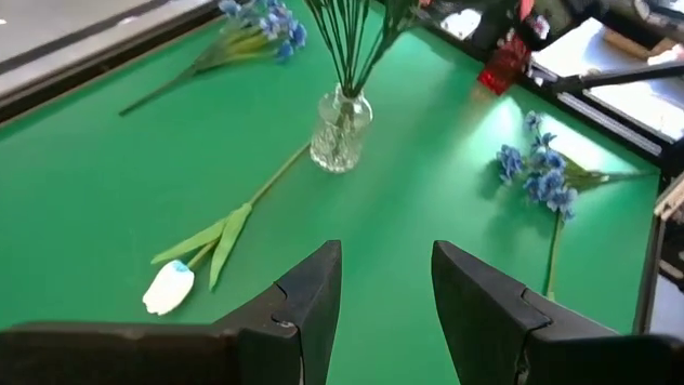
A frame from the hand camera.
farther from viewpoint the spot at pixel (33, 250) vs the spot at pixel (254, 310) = spot at pixel (33, 250)
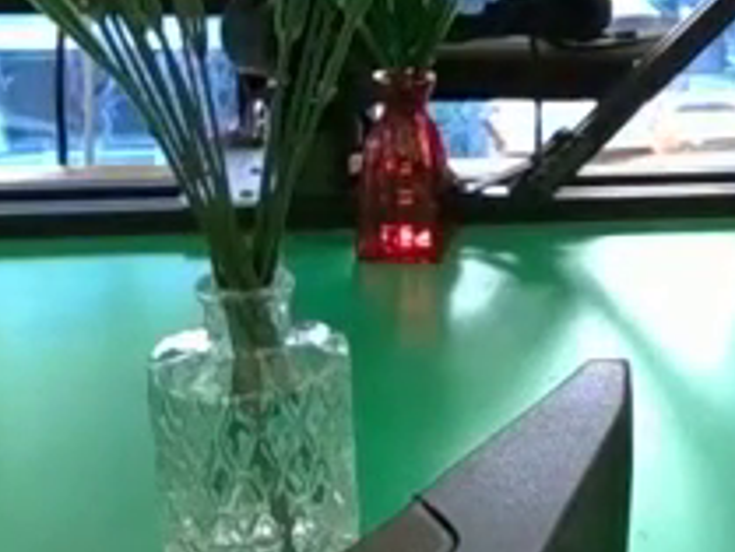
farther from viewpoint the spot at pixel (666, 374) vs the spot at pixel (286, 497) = spot at pixel (666, 374)
